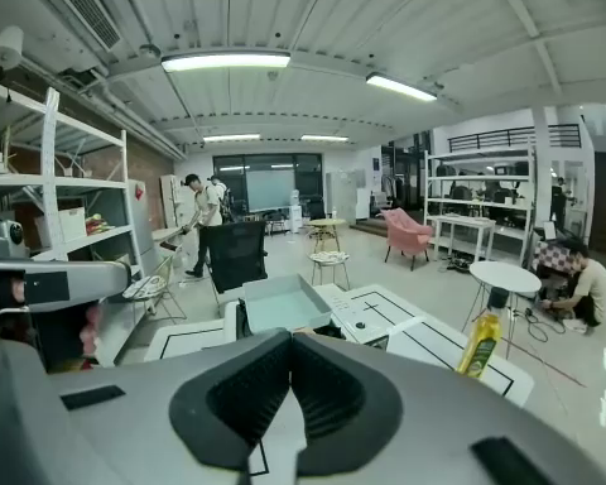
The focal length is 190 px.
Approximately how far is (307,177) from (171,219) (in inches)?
145.05

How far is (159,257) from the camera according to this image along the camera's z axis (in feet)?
7.761

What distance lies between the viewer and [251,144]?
465.3 centimetres

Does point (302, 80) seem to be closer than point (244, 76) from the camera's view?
No

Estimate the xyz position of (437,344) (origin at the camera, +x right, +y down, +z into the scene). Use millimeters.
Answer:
(335, 250, 390)

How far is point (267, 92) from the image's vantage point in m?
2.624

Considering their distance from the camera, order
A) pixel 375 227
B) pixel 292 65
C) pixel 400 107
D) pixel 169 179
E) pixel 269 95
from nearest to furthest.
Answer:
pixel 292 65 < pixel 269 95 < pixel 400 107 < pixel 169 179 < pixel 375 227

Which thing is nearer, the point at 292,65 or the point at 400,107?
the point at 292,65

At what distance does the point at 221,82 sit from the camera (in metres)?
2.137

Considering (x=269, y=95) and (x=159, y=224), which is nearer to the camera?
(x=269, y=95)

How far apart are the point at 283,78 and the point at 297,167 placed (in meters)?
2.790

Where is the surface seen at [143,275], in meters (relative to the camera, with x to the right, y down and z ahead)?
(-1.729, 0.370, 1.673)

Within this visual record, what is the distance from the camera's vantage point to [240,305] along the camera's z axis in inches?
18.79

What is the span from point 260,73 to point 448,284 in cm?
377.2

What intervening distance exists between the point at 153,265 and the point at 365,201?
17.455 ft

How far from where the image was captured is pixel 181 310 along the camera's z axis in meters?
1.731

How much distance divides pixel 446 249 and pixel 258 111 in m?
4.676

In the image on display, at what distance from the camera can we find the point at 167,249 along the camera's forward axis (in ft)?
8.685

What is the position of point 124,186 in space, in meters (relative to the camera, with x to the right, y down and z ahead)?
(-1.765, -0.562, 1.411)

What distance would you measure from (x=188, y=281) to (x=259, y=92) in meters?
3.241

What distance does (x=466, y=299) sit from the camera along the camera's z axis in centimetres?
177.4

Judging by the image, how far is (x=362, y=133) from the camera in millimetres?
4420

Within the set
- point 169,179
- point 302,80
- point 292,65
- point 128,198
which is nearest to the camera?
point 128,198
